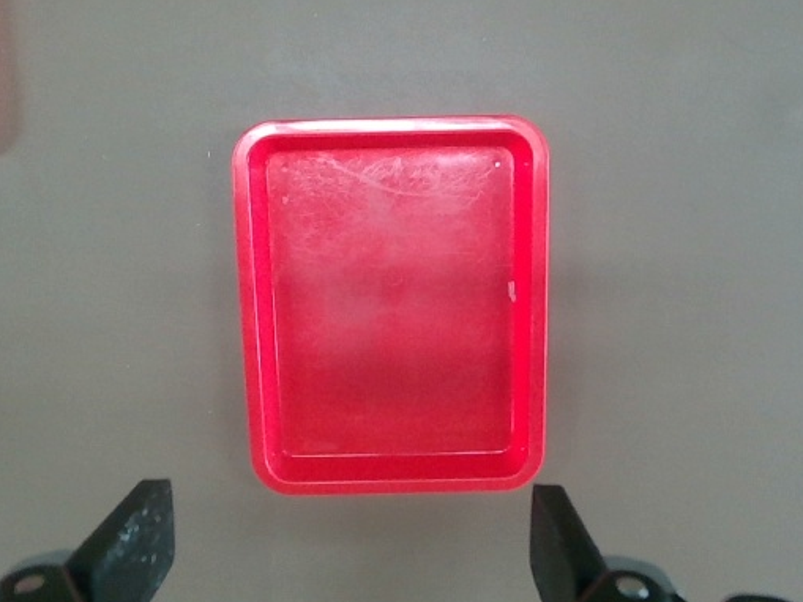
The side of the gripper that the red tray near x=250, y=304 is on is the left.
